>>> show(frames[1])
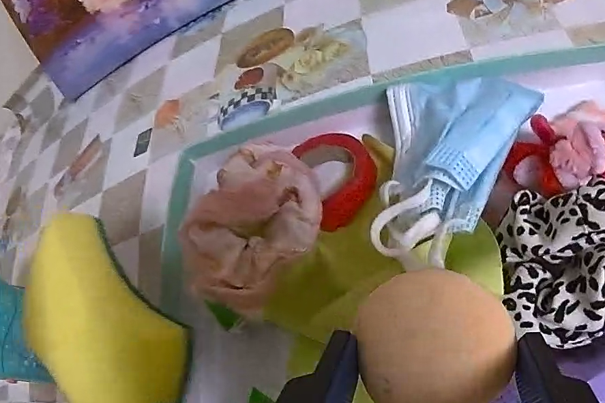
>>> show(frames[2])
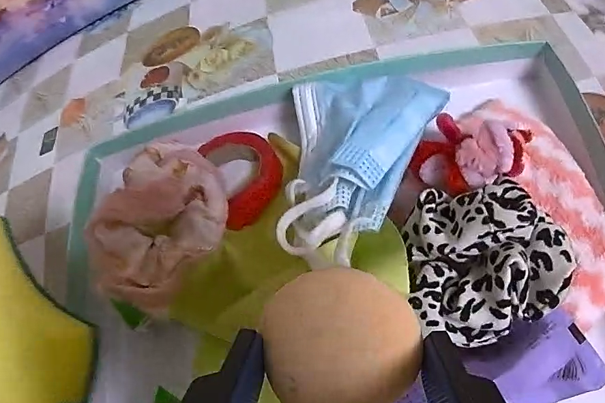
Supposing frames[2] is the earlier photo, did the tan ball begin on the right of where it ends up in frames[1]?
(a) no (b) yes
(a) no
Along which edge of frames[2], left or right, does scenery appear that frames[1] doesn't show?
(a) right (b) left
(a) right
